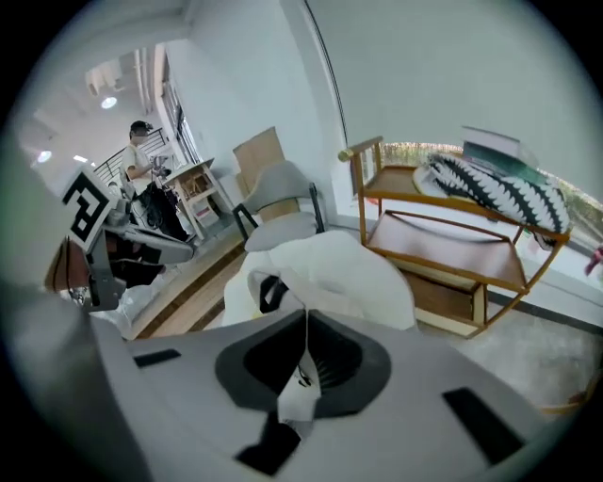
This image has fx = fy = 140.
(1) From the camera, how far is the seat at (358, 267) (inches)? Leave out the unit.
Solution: 18.9
